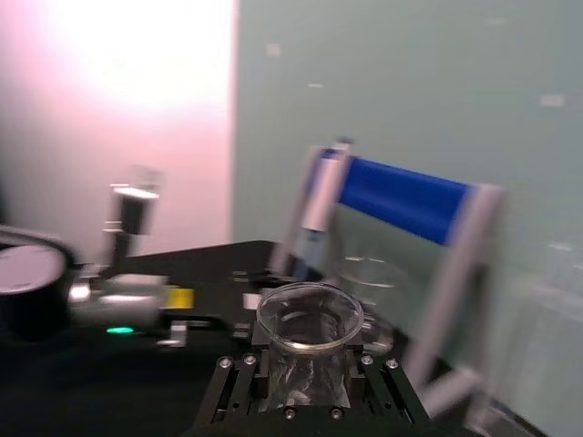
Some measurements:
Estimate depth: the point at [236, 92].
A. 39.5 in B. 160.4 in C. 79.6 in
A
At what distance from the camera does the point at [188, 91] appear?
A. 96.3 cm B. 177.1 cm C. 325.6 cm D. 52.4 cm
A
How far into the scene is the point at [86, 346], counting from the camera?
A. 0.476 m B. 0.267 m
A
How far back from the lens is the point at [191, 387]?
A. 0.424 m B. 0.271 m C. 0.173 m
A
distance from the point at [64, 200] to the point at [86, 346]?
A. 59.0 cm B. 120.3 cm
A
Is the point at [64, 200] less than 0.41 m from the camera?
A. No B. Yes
A
